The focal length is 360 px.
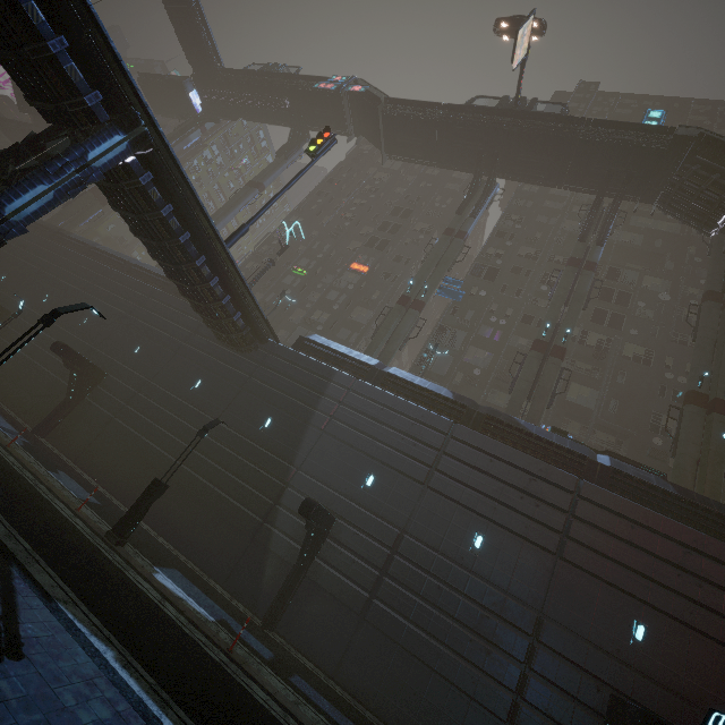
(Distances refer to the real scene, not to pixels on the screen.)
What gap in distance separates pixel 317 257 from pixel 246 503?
30665mm

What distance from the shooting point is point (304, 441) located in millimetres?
19500

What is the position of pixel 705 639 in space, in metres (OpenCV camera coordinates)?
(12.47, 10.08, 13.20)

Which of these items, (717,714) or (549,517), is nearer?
(717,714)

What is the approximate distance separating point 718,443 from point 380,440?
19260mm

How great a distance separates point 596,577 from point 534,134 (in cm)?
3212

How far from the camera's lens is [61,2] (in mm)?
9945

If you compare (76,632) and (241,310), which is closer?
(76,632)

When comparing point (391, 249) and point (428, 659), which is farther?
point (391, 249)

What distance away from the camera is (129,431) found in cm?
2109

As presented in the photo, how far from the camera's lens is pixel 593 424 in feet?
92.1

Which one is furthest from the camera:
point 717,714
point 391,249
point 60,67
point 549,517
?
point 391,249

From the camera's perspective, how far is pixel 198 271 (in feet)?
58.3

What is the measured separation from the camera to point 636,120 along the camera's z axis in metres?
52.8

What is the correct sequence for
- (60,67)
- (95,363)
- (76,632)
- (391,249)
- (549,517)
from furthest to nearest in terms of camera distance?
(391,249)
(95,363)
(549,517)
(60,67)
(76,632)

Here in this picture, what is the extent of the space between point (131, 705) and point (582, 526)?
16216 millimetres

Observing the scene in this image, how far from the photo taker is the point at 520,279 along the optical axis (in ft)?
124

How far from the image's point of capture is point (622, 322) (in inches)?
1320

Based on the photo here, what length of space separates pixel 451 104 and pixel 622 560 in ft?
118

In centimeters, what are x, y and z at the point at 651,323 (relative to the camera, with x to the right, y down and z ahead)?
(2627, -355, 3291)

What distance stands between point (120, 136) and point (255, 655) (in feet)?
59.0

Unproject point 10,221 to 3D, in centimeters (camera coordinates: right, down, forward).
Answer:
(-1051, -422, 1084)

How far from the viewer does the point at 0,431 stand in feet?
58.0
